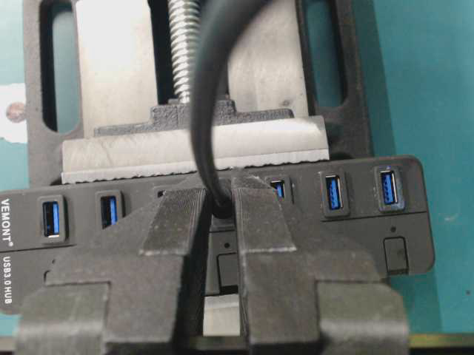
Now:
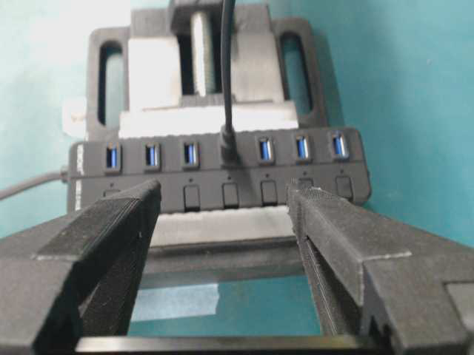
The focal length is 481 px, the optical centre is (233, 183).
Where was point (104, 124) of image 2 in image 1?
[54, 124]
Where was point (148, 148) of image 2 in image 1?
[106, 199]
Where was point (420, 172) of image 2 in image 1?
out of view
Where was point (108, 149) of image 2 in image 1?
[46, 204]
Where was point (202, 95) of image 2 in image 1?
[185, 102]
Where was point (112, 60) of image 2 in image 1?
[61, 21]
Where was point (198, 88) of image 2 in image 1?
[179, 89]
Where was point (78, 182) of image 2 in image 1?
[7, 258]
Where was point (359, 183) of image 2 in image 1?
[418, 248]
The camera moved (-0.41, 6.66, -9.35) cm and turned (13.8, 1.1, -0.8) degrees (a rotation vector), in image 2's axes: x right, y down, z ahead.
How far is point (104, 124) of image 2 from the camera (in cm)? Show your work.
Same point in image 1: (54, 124)
Lens distortion: small
Without the rotation = (54, 124) rotated by (-13.8, -1.1, 0.8) degrees = (44, 238)
Disparity in y = 238 − 124 = 114 px
Pixels from centre = 238 − 183 = 55 px
Depth = (focal length × move down − pixels from centre × move ahead) ÷ disparity = (481 × 6.66 − 55 × (-9.35)) ÷ 114 = (3203.46 − (-514.25)) ÷ 114 = 3717.71 ÷ 114 = 32.6 cm
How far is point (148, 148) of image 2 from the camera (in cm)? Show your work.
Same point in image 1: (106, 199)
Lens distortion: small
Without the rotation = (106, 199) rotated by (-13.8, -1.1, 0.8) degrees = (90, 317)
Disparity in y = 317 − 148 = 169 px
Pixels from centre = 317 − 183 = 134 px
Depth = (focal length × move down − pixels from centre × move ahead) ÷ disparity = (481 × 6.66 − 134 × (-9.35)) ÷ 169 = (3203.46 − (-1252.9)) ÷ 169 = 4456.36 ÷ 169 = 26.4 cm
